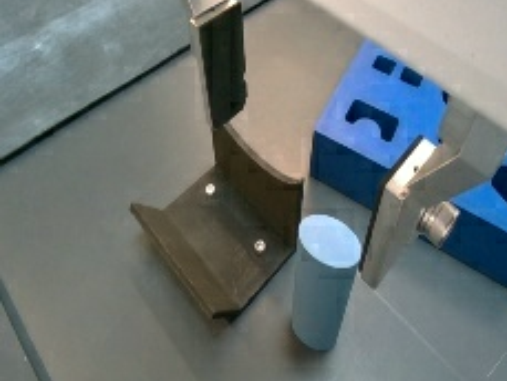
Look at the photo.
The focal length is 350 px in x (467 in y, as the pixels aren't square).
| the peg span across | 4 centimeters. |
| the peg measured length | 10 centimeters. |
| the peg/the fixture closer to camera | The peg. |
